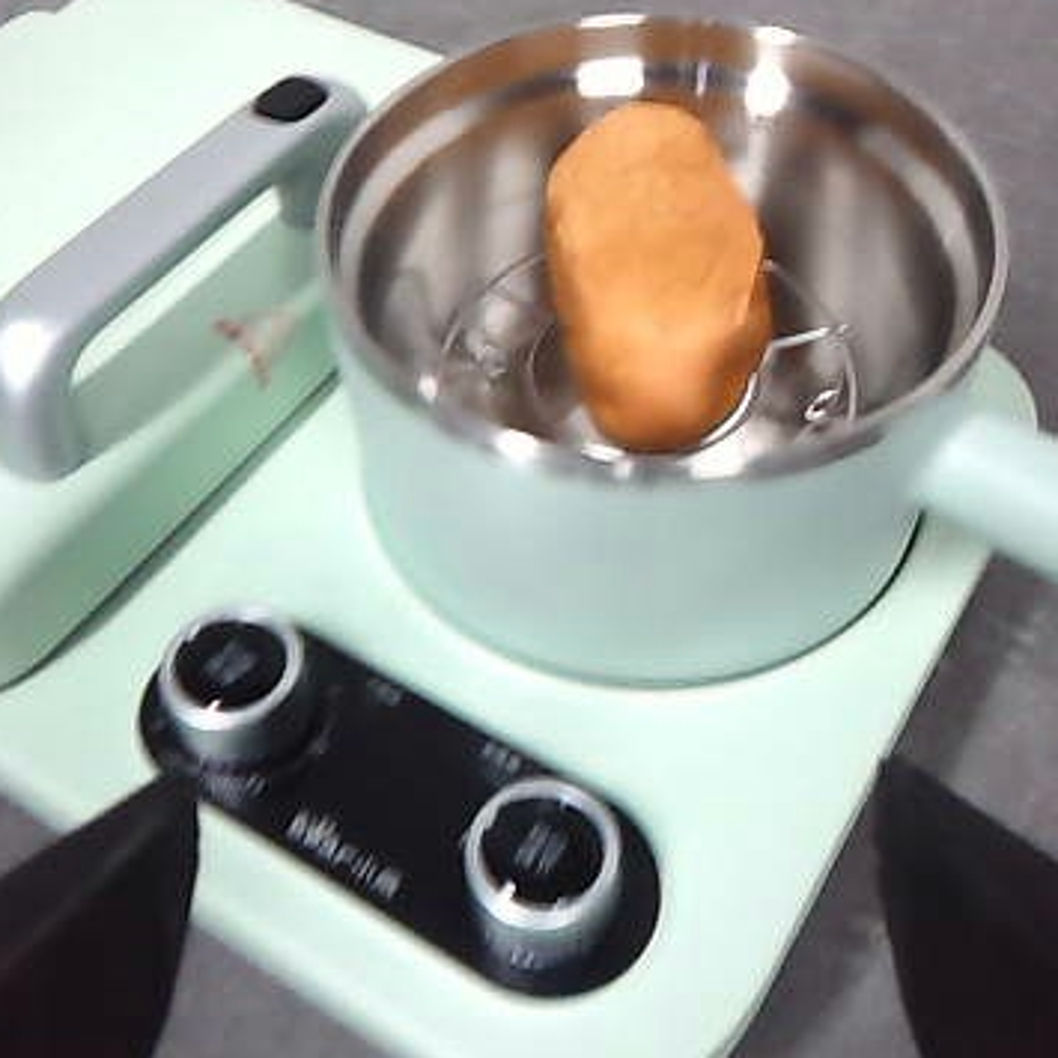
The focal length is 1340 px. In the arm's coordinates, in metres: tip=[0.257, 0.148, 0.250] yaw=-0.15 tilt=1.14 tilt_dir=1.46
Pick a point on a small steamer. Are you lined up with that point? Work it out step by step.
Small steamer: at (663, 475)
Spot straight below the gripper: below the picture
Offset right in the picture ≈ 0.019 m
Offset up in the picture ≈ 0.120 m
Picture right, in the arm's axes = (cos(yaw), sin(yaw)) = (cos(-0.15), sin(-0.15)) = (0.989, -0.149)
Picture up, in the arm's axes = (-sin(yaw), cos(yaw)) = (0.149, 0.989)
Move = offset right * picture right + offset up * picture up = 0.019 * (0.989, -0.149) + 0.120 * (0.149, 0.989) = (0.037, 0.116) m
Target = tip + move = (0.257, 0.148) + (0.037, 0.116) = (0.294, 0.264) m
Length of the move = sqrt(0.037^2 + 0.116^2) = 0.122 m
Lined up (within 0.02 m)? 0.122 >= 0.02, so no
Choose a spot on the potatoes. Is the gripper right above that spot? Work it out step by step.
Potatoes: at (657, 308)
Spot straight below the gripper: below the picture
Offset right in the picture ≈ 0.021 m
Offset up in the picture ≈ 0.175 m
Picture right, in the arm's axes = (cos(yaw), sin(yaw)) = (cos(-0.15), sin(-0.15)) = (0.989, -0.149)
Picture up, in the arm's axes = (-sin(yaw), cos(yaw)) = (0.149, 0.989)
Move = offset right * picture right + offset up * picture up = 0.021 * (0.989, -0.149) + 0.175 * (0.149, 0.989) = (0.047, 0.170) m
Target = tip + move = (0.257, 0.148) + (0.047, 0.170) = (0.304, 0.318) m
Length of the move = sqrt(0.047^2 + 0.170^2) = 0.176 m
Lined up (within 0.02 m)? 0.176 >= 0.02, so no
